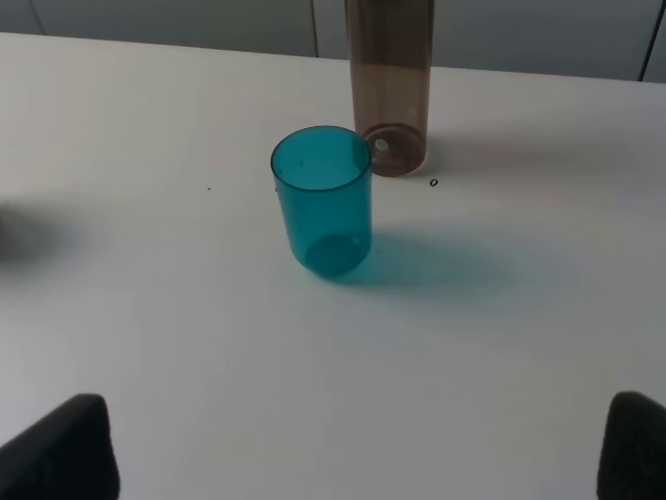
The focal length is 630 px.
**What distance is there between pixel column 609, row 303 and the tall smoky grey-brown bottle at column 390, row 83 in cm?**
21.8 cm.

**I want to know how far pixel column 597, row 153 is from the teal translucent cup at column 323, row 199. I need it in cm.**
27.5 cm.

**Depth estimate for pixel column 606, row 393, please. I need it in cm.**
39.9 cm.

